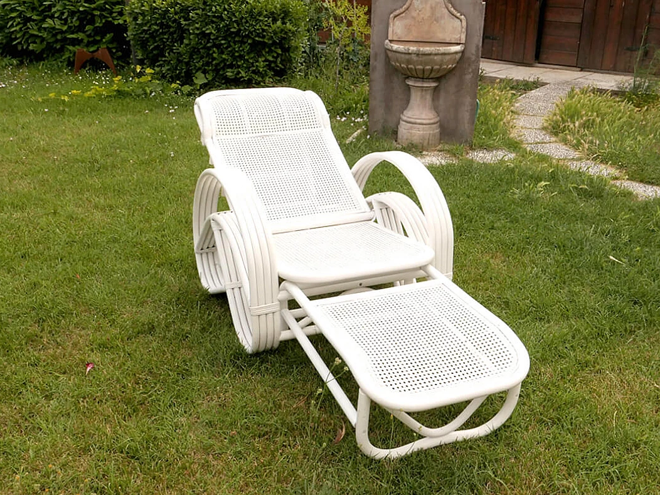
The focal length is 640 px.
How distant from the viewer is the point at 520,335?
2542 mm

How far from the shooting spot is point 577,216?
3.59 m

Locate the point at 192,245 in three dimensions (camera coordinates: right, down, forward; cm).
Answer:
(-71, -1, 335)

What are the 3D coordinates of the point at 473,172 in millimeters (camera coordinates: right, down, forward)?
(981, -508, 4296)

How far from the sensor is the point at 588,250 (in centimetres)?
317

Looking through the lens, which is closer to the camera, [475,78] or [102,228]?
[102,228]

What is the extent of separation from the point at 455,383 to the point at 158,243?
6.84 ft

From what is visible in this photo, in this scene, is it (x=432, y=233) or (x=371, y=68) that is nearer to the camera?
(x=432, y=233)

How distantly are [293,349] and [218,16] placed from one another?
15.6ft

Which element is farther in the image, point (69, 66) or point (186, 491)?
point (69, 66)

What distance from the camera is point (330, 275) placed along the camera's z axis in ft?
7.11

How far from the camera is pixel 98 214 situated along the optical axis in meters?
3.66

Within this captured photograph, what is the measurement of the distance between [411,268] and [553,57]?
6758 mm

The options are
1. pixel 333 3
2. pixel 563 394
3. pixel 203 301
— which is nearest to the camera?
pixel 563 394

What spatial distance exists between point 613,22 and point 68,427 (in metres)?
7.43

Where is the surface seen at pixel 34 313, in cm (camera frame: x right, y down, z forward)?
(-122, 27, 270)

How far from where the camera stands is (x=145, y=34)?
671 cm

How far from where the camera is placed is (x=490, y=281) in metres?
2.98

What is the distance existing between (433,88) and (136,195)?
2.40 metres

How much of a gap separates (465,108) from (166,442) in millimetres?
3727

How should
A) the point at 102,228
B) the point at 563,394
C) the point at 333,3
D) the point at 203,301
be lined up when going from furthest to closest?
the point at 333,3, the point at 102,228, the point at 203,301, the point at 563,394

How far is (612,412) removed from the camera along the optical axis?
2123 mm

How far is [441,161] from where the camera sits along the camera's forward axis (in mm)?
4663
